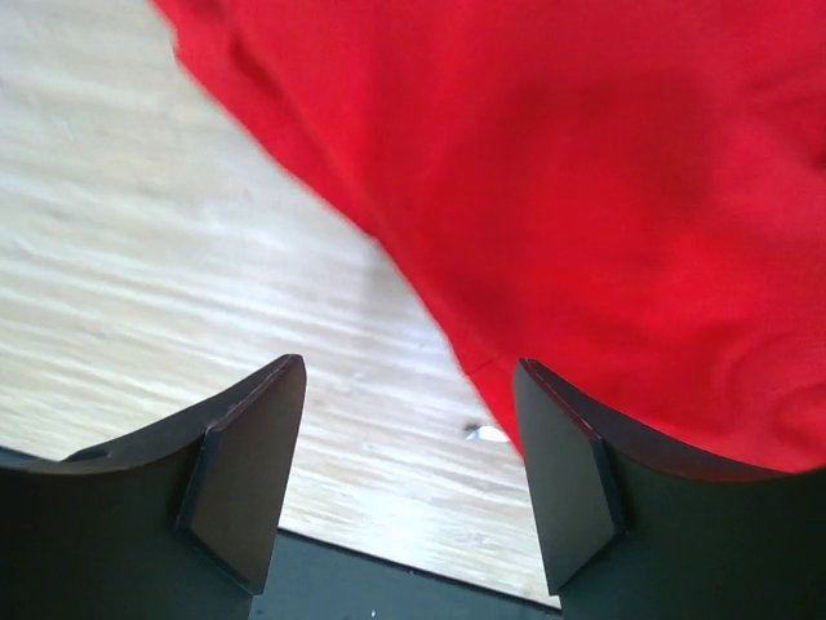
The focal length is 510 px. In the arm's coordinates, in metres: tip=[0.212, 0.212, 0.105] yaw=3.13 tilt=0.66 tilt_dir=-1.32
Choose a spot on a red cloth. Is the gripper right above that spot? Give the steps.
Red cloth: at (589, 177)
Where the gripper would land: (444, 307)
Error right in the image ≈ 0.057 m
Error up in the image ≈ 0.057 m
Image right, in the arm's axes = (cos(yaw), sin(yaw)) = (cos(3.13), sin(3.13)) = (-1.000, 0.012)
Image up, in the arm's axes = (-sin(yaw), cos(yaw)) = (-0.012, -1.000)
Move = error right × image right + error up × image up = 0.057 × (-1.000, 0.012) + 0.057 × (-0.012, -1.000) = (-0.058, -0.056) m
Target = tip + move = (0.212, 0.212) + (-0.058, -0.056) = (0.154, 0.156) m
Distance to move = √((-0.058)² + (-0.056)²) = 0.081 m
Lined up (within 0.02 m)? 0.081 ≥ 0.02, so no
